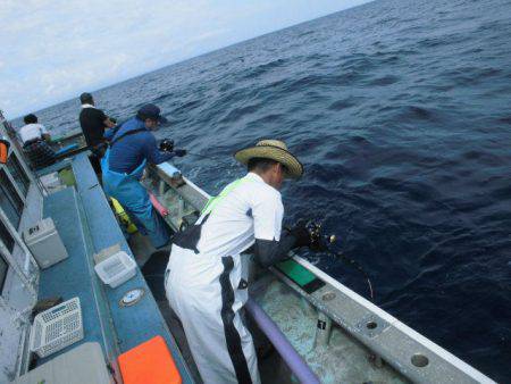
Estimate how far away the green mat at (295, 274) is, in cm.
333.0
